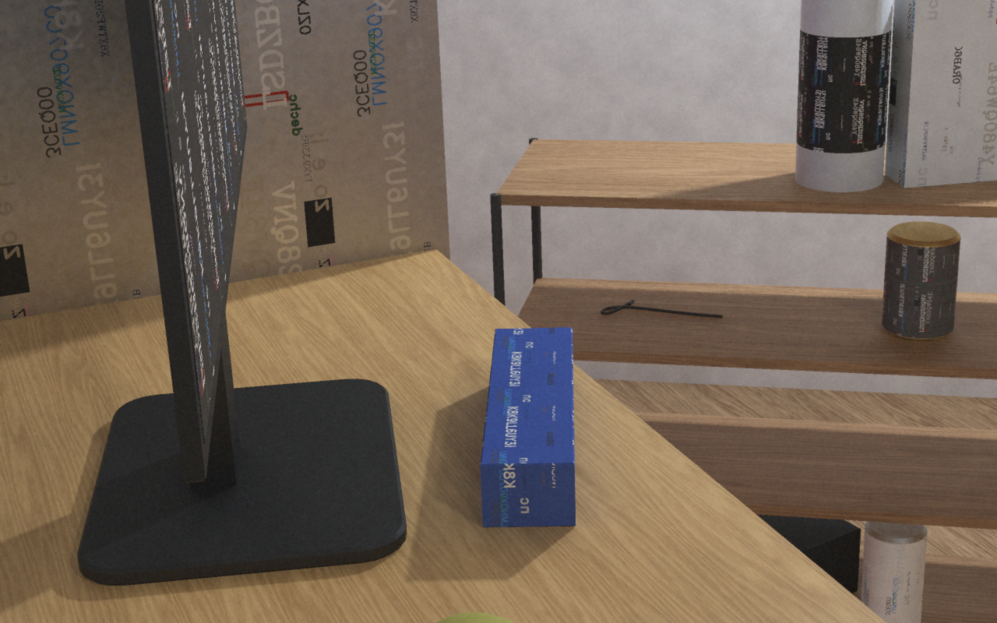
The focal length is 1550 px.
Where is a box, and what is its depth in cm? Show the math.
Location: (530, 431)
Edge pixels: (485, 428), (573, 426)
Span in the image = sqrt((573 - 485)^2 + (428 - 426)^2) = 88 px
Actual span: about 4.9 cm
Distance from the camera = focal length * actual span / span in the image = 1550 * 4.9 / 88 = 86.3 cm
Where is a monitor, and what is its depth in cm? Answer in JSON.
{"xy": [283, 440], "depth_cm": 90.9}
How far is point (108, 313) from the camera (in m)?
1.144
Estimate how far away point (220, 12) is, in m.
0.881
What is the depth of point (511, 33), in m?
3.019
